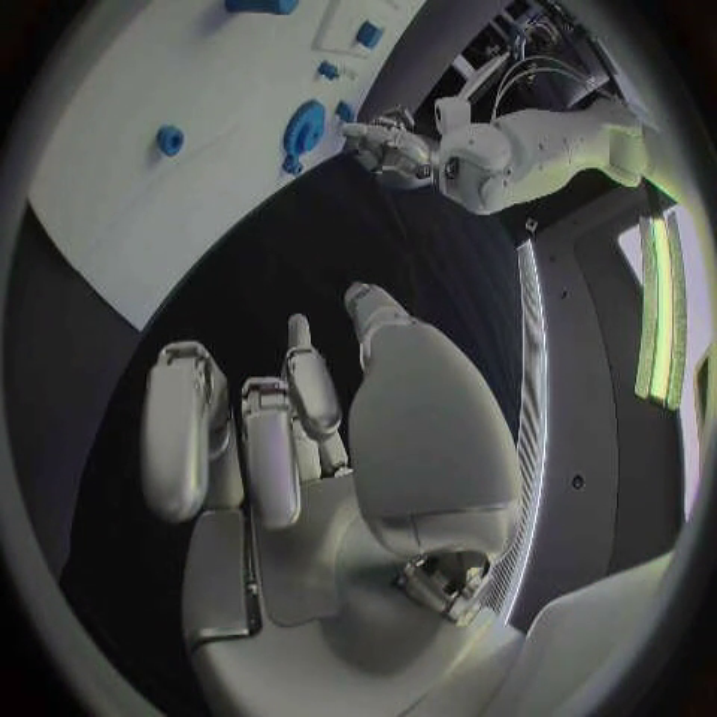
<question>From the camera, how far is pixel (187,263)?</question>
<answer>around 163 mm</answer>
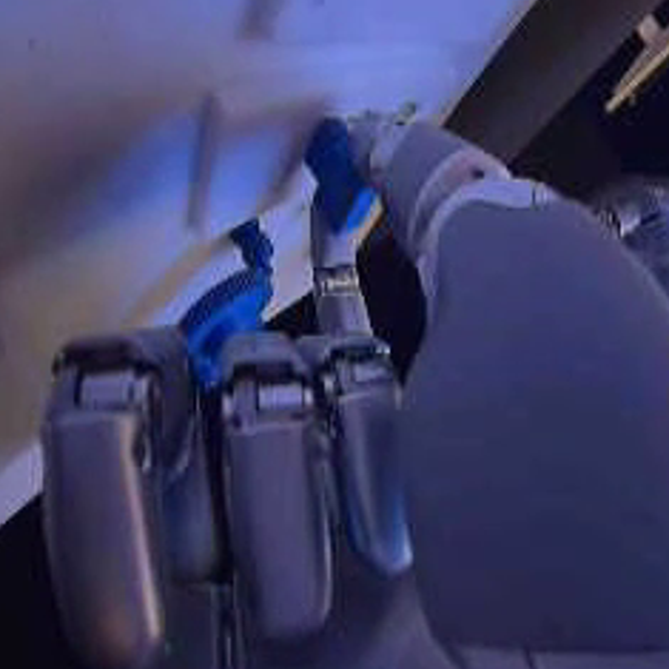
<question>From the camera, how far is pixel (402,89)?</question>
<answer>around 141 mm</answer>
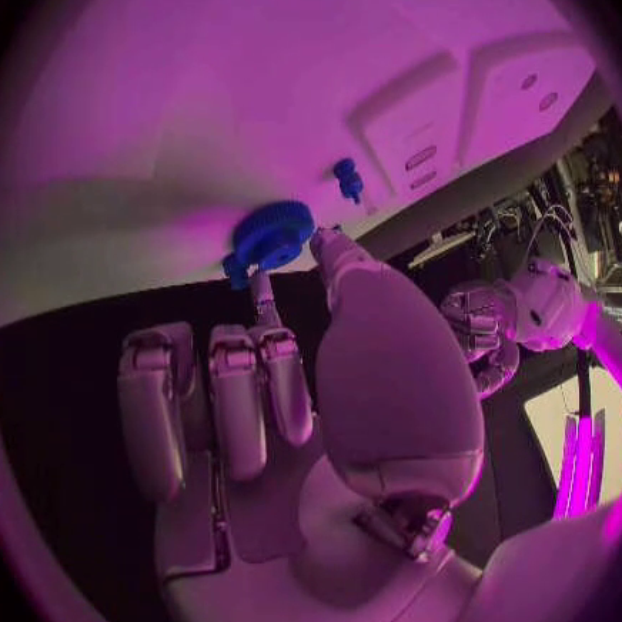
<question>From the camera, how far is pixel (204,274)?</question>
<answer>around 155 mm</answer>
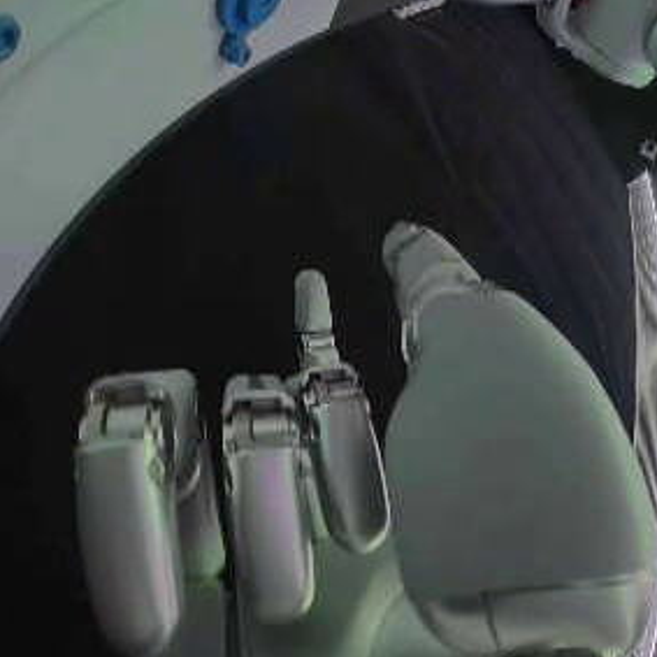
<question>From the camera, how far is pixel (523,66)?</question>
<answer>around 1306 mm</answer>
